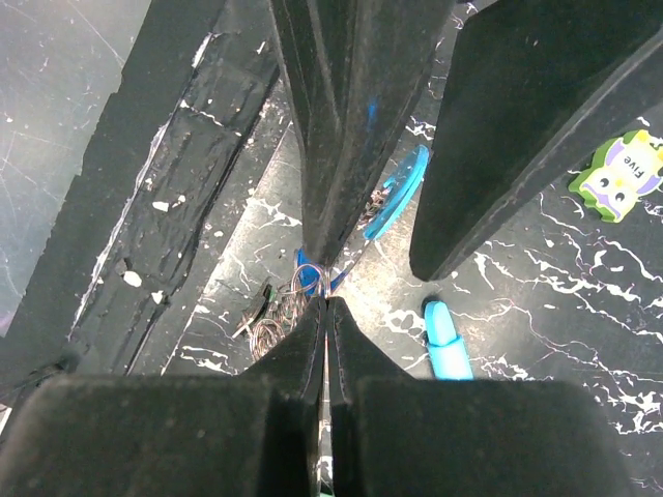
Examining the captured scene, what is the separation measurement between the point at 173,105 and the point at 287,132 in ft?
0.338

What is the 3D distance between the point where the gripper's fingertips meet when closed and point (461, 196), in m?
0.066

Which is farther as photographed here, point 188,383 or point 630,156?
point 630,156

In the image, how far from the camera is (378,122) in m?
0.073

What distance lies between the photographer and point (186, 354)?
0.391m

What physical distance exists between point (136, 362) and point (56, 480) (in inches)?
16.43

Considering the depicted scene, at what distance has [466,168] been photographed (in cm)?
10.5

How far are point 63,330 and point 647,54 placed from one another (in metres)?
0.462

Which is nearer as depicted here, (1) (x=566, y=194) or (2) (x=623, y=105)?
(2) (x=623, y=105)

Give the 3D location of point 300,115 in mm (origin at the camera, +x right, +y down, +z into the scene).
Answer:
(-8, -35, 104)

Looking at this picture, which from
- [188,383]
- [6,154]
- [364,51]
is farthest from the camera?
[6,154]

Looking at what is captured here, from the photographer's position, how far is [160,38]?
1.139ft

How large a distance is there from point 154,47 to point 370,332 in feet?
1.046

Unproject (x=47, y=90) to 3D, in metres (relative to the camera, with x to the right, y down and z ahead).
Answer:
(-0.253, -0.144, 0.356)

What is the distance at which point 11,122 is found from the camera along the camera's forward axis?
14.21 inches

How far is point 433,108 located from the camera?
35.2 cm

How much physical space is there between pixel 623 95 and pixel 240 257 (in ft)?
1.095

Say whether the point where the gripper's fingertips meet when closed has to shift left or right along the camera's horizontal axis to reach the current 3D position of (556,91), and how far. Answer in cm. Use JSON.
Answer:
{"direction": "right", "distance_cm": 4.7}

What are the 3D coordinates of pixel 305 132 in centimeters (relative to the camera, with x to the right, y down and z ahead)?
(-0.7, -3.1, 10.6)

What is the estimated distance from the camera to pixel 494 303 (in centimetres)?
37.8

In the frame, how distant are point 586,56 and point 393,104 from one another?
39 millimetres

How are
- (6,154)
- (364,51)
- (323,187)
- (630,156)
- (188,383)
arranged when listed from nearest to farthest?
(188,383) → (364,51) → (323,187) → (630,156) → (6,154)

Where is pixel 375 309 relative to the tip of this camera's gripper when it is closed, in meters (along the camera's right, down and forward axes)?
(0.042, 0.033, 0.231)

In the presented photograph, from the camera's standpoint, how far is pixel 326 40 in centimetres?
8.3

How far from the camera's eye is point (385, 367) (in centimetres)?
8.3

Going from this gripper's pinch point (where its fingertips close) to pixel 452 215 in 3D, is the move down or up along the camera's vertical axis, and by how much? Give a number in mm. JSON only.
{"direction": "up", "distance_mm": 30}
